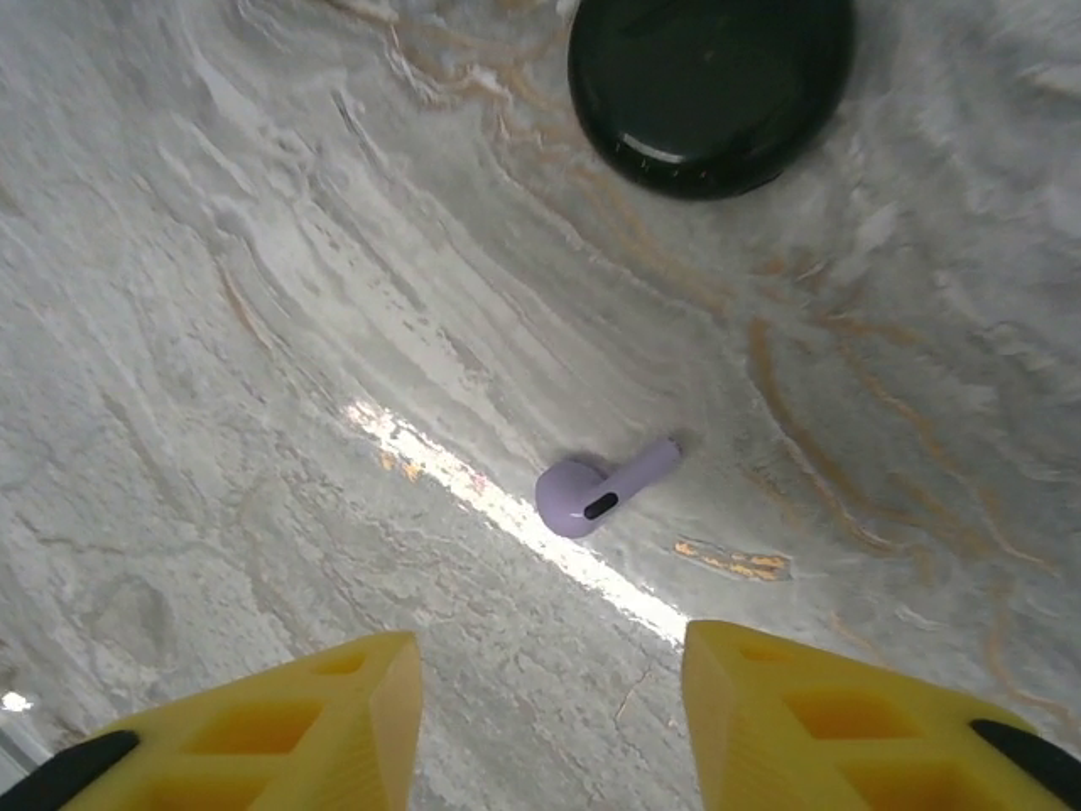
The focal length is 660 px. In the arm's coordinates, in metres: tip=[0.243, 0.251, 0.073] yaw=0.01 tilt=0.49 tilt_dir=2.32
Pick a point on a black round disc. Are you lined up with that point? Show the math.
Black round disc: pixel (710, 85)
Going straight down, the gripper lands at: (634, 543)
Offset right in the picture ≈ 0.019 m
Offset up in the picture ≈ 0.087 m
Picture right, in the arm's axes = (cos(yaw), sin(yaw)) = (cos(0.01), sin(0.01)) = (1.000, 0.010)
Picture up, in the arm's axes = (-sin(yaw), cos(yaw)) = (-0.010, 1.000)
Move = offset right × picture right + offset up × picture up = 0.019 × (1.000, 0.010) + 0.087 × (-0.010, 1.000) = (0.018, 0.087) m
Goal = tip + move = (0.243, 0.251) + (0.018, 0.087) = (0.261, 0.338) m
Distance to move = √(0.018² + 0.087²) = 0.089 m
Lined up (within 0.02 m)? 0.089 ≥ 0.02, so no
